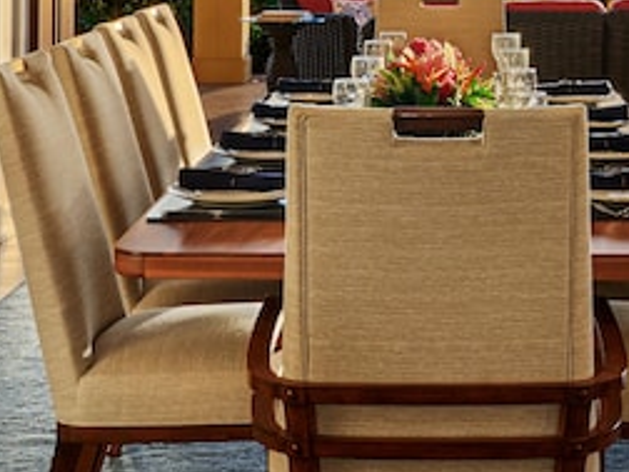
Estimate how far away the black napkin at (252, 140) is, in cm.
368.2
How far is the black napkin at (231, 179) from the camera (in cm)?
302.3
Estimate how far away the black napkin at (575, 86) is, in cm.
481.8
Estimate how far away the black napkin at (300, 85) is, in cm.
494.9
